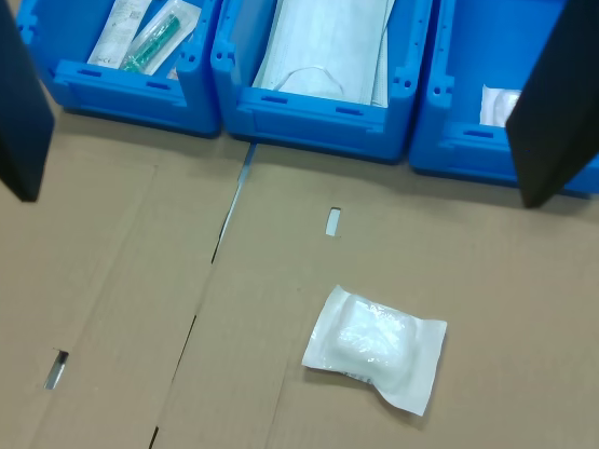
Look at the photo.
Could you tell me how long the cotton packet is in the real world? 3.4 inches.
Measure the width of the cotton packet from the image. 2.0 inches.
